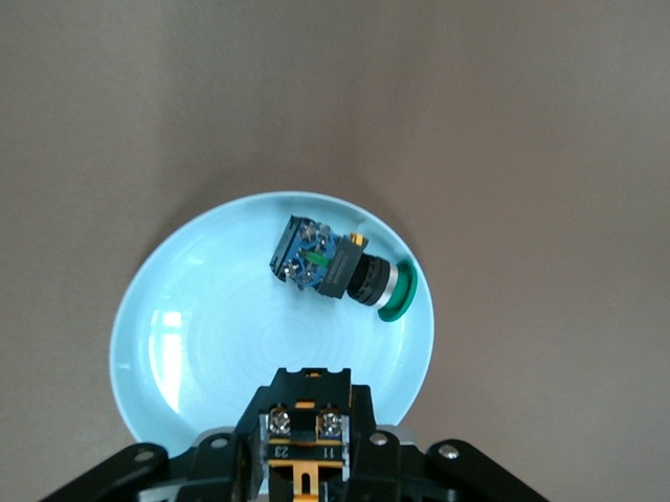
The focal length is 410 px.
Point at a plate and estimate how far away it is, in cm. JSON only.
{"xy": [209, 324], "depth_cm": 23.2}
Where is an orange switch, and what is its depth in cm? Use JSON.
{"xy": [304, 418], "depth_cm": 11.9}
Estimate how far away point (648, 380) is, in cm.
35.7
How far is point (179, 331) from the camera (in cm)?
22.7
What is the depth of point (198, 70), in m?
0.204
